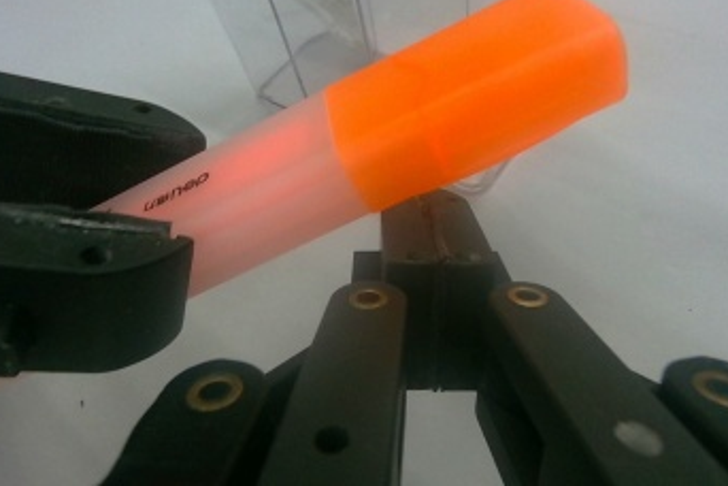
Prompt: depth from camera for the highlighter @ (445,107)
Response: 5.5 centimetres

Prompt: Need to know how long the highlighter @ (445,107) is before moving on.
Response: 5.8 centimetres

